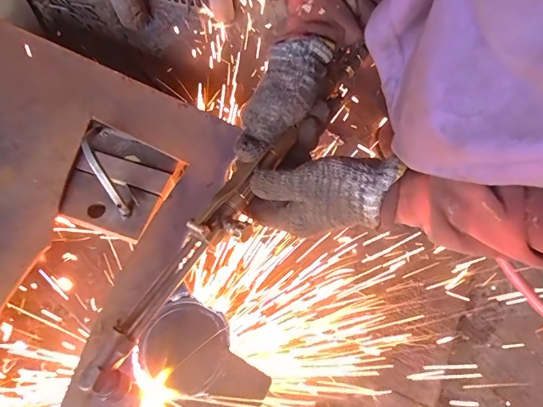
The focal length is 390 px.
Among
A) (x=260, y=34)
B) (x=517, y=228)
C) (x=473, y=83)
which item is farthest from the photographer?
(x=260, y=34)

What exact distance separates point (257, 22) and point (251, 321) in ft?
1.519

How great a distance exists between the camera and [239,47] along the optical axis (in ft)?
1.989

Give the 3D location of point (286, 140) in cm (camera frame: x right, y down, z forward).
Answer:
(1.5, -6.7, 41.9)

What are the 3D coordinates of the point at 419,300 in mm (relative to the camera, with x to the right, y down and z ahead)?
(171, 112, 456)

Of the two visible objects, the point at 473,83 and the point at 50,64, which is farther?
the point at 50,64

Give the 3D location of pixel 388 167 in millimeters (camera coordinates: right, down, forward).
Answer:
(99, -31, 334)

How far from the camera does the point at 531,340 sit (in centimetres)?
47.3

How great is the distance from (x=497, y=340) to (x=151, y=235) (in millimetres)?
427

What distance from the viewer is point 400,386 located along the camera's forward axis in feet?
1.394

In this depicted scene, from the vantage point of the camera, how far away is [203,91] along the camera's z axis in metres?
0.575

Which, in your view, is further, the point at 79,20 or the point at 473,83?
the point at 79,20

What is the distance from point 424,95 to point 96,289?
1.402ft

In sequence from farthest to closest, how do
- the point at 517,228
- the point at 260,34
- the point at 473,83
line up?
the point at 260,34, the point at 517,228, the point at 473,83

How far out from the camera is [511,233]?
1.001ft

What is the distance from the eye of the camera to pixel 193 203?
0.466m

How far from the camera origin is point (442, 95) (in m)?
0.217

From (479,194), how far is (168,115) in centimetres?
36.1

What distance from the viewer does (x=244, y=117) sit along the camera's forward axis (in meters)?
0.412

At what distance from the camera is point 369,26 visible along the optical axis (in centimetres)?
28.7

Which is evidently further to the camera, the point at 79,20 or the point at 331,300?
the point at 79,20

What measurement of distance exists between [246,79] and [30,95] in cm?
28.8

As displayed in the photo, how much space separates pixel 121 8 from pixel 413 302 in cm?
56.9
